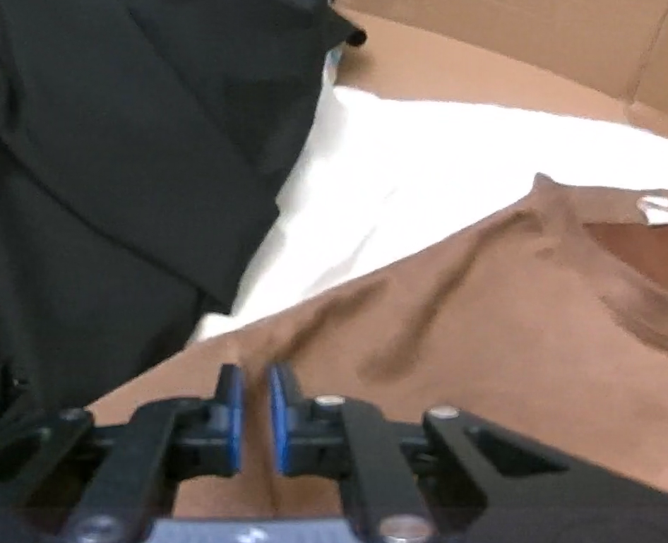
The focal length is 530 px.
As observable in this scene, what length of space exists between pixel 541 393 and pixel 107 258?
0.172m

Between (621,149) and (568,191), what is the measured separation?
3.80 inches

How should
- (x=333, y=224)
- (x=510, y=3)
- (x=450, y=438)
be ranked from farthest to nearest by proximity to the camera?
(x=510, y=3), (x=333, y=224), (x=450, y=438)

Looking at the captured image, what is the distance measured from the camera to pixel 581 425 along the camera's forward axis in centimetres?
19.0

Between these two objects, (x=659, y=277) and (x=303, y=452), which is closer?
(x=303, y=452)

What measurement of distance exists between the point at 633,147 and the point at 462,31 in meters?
0.182

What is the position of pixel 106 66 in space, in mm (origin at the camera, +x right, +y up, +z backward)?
(-79, 73, -161)

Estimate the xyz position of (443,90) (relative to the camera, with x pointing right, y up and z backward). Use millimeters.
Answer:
(85, 134, -372)

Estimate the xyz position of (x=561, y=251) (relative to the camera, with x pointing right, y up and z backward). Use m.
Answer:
(0.112, 0.008, -0.239)

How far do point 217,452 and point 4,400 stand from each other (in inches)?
4.23

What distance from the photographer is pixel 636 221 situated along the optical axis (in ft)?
0.852

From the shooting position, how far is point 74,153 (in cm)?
15.7

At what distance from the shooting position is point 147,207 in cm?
16.6

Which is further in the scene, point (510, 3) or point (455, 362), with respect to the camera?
point (510, 3)

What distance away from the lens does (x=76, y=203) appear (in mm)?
157

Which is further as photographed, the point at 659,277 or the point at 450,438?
the point at 659,277

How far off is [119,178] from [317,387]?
0.098m

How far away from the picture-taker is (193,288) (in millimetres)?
173

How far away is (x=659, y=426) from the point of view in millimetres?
193

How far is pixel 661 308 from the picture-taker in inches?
8.75

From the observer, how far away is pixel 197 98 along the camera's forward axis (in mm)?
176

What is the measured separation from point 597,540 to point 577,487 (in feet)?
0.046

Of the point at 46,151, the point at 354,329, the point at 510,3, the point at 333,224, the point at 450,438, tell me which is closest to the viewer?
the point at 450,438
